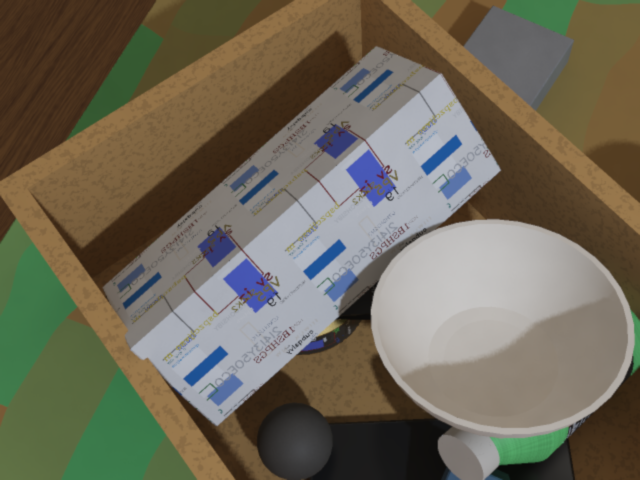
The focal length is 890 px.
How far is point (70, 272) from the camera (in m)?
0.462
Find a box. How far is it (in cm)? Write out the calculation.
Location: (300, 231)
Opposite edges: (152, 363), (452, 93)
Apparent span = sqrt((452 - 152)^2 + (363 - 93)^2) = 404 px
Physical span: about 20.2 cm
Depth = focal length * physical span / apparent span = 890 * 20.2 / 404 = 44.5 cm
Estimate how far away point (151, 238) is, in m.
0.602
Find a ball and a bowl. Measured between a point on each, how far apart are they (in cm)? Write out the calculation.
Ball: at (294, 441), depth: about 48.2 cm
Bowl: at (502, 328), depth: about 47.4 cm
Gap in the image plane: about 12.7 cm
Depth gap = 48.2 - 47.4 = 0.8 cm
Straight-line distance = sqrt(gap in the image plane^2 + depth gap^2) = sqrt(12.7^2 + 0.8^2) = 12.7 cm
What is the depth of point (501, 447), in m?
0.453
